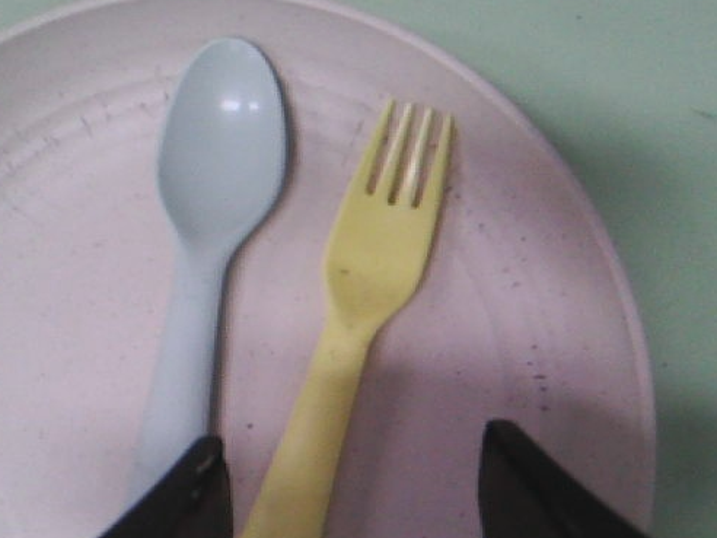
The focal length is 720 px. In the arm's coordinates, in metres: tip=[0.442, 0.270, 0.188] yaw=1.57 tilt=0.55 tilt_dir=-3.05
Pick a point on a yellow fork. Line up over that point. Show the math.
Yellow fork: pixel (386, 219)
Going straight down, the gripper lands at: (381, 463)
Error right in the image ≈ 0.003 m
Error up in the image ≈ 0.061 m
Image right, in the arm's axes = (cos(yaw), sin(yaw)) = (cos(1.57), sin(1.57)) = (0.001, 1.000)
Image up, in the arm's axes = (-sin(yaw), cos(yaw)) = (-1.000, 0.001)
Move = error right · image right + error up · image up = 0.003 · (0.001, 1.000) + 0.061 · (-1.000, 0.001) = (-0.061, 0.003) m
New position = tip + move = (0.442, 0.270) + (-0.061, 0.003) = (0.381, 0.273) m
Length of the move = √((-0.061)² + 0.003²) = 0.061 m
Lined up before the move (within 0.02 m)? 0.061 ≥ 0.02, so no
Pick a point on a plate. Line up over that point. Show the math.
Plate: pixel (29, 236)
Going straight down, the gripper lands at: (381, 463)
Error right in the image ≈ -0.089 m
Error up in the image ≈ 0.060 m
Image right, in the arm's axes = (cos(yaw), sin(yaw)) = (cos(1.57), sin(1.57)) = (0.001, 1.000)
Image up, in the arm's axes = (-sin(yaw), cos(yaw)) = (-1.000, 0.001)
Move = error right · image right + error up · image up = -0.089 · (0.001, 1.000) + 0.060 · (-1.000, 0.001) = (-0.060, -0.089) m
New position = tip + move = (0.442, 0.270) + (-0.060, -0.089) = (0.382, 0.181) m
Length of the move = √((-0.060)² + (-0.089)²) = 0.107 m
Lined up before the move (within 0.02 m)? 0.107 ≥ 0.02, so no
